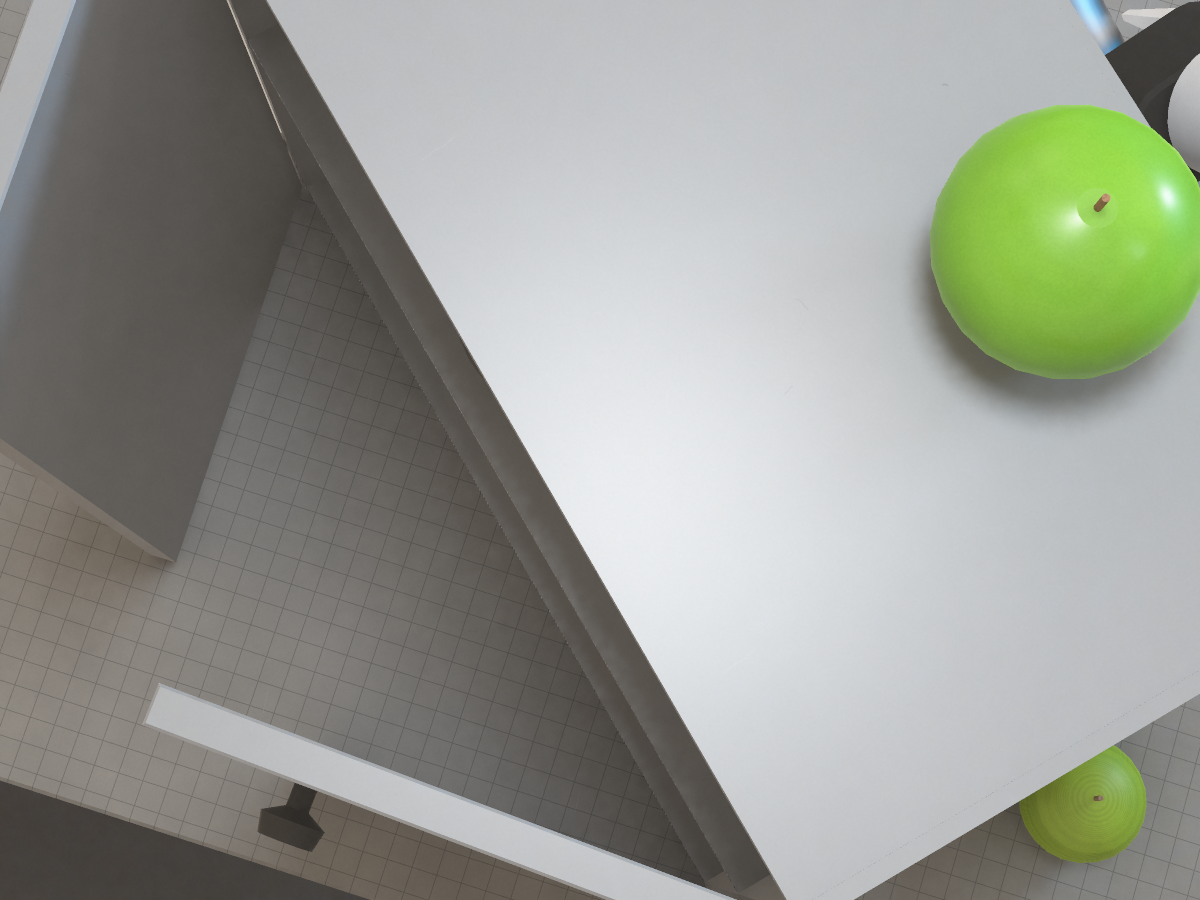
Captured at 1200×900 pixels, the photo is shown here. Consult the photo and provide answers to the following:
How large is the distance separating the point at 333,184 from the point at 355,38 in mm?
225

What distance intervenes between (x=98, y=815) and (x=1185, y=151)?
4.177ft

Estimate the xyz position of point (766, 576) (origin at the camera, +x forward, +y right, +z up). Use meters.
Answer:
(0.705, 0.053, -0.040)

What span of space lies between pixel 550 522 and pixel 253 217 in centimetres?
26.4

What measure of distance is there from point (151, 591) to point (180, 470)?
0.285 feet

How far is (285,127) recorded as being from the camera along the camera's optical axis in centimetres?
108.7

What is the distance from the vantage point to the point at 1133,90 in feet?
3.158

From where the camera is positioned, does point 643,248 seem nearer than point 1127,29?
Yes

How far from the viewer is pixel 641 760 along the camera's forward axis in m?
1.136

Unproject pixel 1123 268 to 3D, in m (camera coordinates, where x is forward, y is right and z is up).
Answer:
(0.647, 0.152, 0.053)

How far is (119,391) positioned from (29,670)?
264mm

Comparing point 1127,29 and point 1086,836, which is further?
point 1127,29

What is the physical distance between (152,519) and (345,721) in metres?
0.154

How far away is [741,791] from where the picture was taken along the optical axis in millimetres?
694

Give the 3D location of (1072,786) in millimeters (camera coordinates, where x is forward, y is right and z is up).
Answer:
(1087, 231, -164)

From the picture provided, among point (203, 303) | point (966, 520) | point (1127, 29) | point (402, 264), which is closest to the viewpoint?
point (966, 520)

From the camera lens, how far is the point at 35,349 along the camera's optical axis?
80.5 cm

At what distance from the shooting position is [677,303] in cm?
72.0

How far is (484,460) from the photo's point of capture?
1161mm

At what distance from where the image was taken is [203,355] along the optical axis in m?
1.075

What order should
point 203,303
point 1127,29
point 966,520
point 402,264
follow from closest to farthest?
point 966,520, point 402,264, point 203,303, point 1127,29

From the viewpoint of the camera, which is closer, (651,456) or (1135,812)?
(651,456)

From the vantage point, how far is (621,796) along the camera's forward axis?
1139mm
